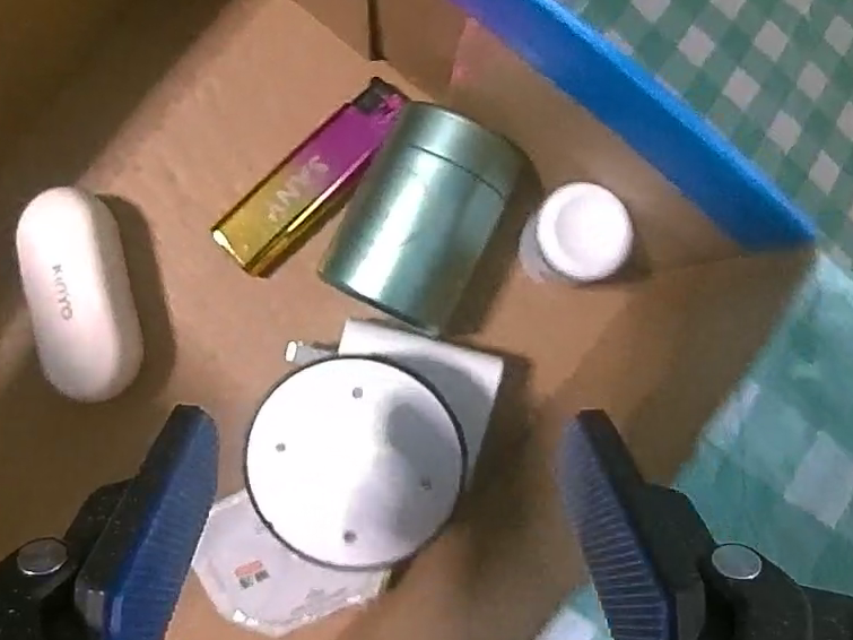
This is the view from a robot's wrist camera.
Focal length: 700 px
[request] The white charger seen at 68,243 is where the small white bottle seen at 576,238 has to end up. Which way does it move, left or right? Format: JSON
[reply] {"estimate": "left"}
[request] Does the small white bottle seen at 576,238 stay within the width that fits between gripper fingers opened to 1 cm? Format: JSON
[reply] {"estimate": false}
